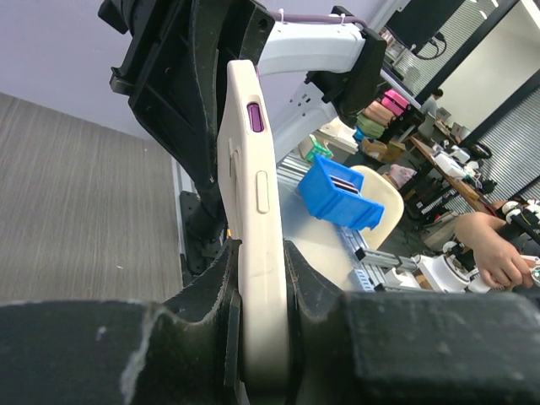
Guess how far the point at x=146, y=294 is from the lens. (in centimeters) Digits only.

47.6

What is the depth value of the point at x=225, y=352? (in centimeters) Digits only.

6.4

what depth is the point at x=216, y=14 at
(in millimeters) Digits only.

193

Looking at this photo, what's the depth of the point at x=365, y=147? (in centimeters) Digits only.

379.7

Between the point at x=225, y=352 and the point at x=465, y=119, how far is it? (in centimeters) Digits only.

541.7

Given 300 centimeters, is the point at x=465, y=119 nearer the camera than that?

no

